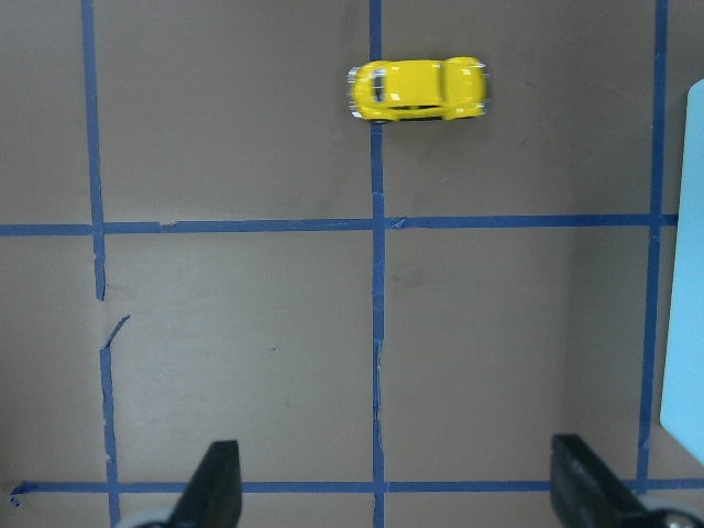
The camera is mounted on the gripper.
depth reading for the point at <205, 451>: 18.4 inches
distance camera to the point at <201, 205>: 17.5 inches
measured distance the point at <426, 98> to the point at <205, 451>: 14.4 inches
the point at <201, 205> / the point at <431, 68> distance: 8.8 inches
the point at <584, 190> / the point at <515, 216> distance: 2.5 inches
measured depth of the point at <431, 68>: 15.6 inches
